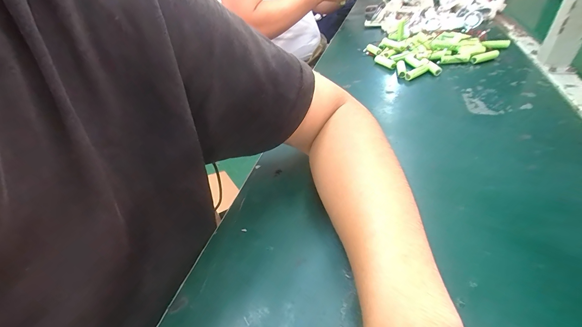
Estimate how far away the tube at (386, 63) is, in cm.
53.7
